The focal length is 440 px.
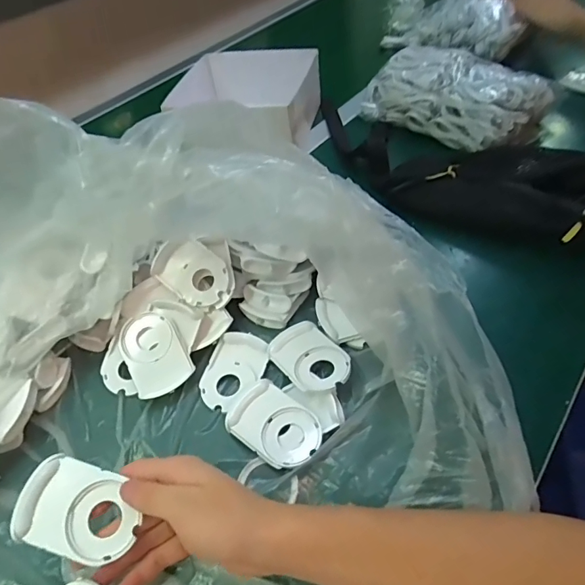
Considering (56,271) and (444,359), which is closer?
(444,359)

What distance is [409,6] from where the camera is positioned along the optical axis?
866 millimetres

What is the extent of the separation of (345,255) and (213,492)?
0.653 ft

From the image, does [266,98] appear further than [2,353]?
Yes

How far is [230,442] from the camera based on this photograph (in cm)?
38.7

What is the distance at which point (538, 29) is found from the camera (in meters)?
0.817

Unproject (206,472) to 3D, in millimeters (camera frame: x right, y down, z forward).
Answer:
(-59, 125, 304)

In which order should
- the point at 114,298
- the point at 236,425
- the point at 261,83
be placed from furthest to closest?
the point at 261,83, the point at 114,298, the point at 236,425

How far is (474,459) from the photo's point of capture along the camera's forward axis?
1.041 feet

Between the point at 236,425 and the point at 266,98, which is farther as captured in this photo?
the point at 266,98

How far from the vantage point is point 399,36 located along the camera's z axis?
2.949 ft

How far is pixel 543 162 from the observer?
56.5 centimetres

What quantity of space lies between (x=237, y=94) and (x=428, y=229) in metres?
0.488

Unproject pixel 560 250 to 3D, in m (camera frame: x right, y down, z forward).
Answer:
(0.277, -0.043, 0.453)

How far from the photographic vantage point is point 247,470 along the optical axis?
0.369 m

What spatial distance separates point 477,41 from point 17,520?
906mm

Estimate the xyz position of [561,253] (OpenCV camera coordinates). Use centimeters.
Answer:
(27.8, -4.0, 45.3)

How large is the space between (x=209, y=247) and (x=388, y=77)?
0.411m

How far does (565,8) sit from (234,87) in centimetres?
58.2

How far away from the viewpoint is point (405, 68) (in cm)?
65.8

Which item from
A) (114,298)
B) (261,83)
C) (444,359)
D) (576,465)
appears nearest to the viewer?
(444,359)

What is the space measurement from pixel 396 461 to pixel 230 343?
0.195 m

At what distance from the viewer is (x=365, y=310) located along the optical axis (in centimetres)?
36.9
